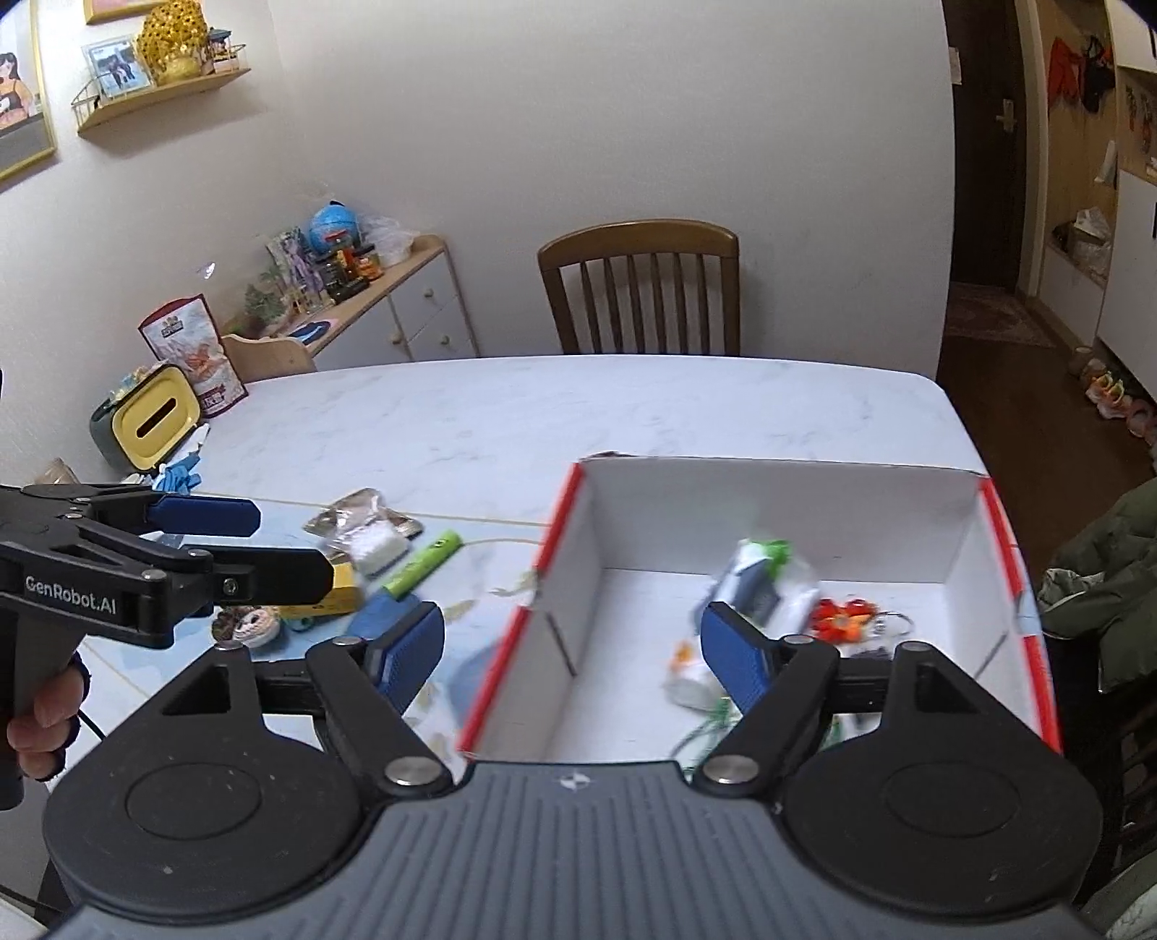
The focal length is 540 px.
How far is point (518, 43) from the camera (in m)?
0.917
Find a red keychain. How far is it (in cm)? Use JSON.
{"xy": [839, 622], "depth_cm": 32.5}
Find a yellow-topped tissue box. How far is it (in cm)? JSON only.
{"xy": [147, 422], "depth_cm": 71.0}
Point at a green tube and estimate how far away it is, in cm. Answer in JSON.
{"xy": [424, 565], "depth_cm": 45.0}
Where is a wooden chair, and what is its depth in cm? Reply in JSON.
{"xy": [640, 289], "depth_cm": 120.9}
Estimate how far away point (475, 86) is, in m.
1.008
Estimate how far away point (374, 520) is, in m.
0.472
